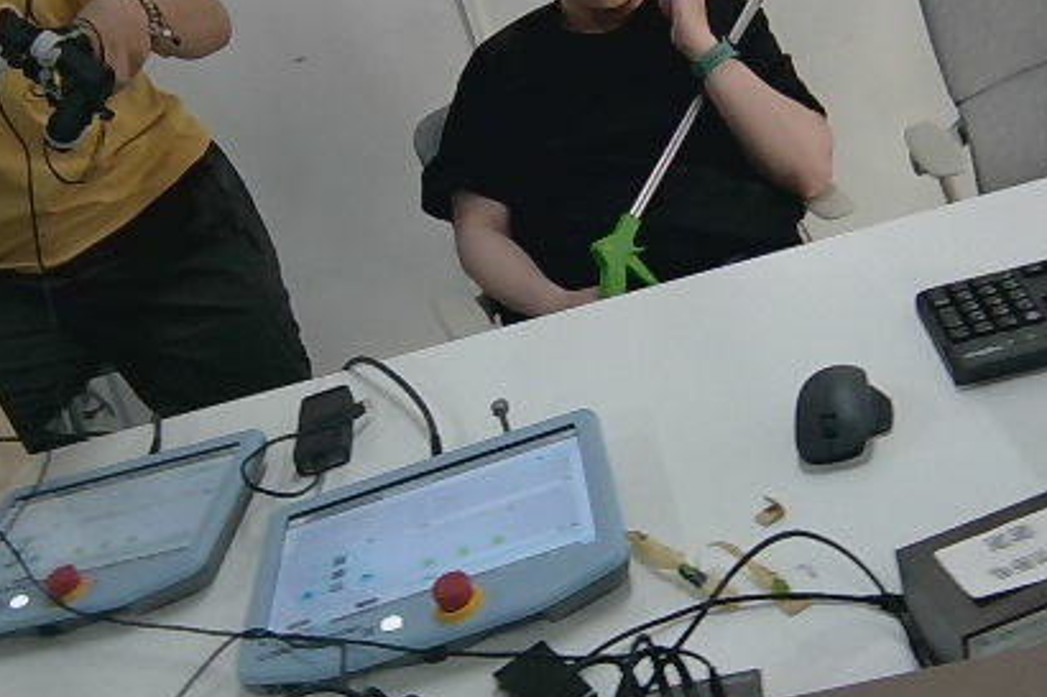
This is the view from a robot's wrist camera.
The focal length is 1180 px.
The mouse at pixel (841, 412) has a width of 7.3 cm.
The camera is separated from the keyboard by 94.1 cm.
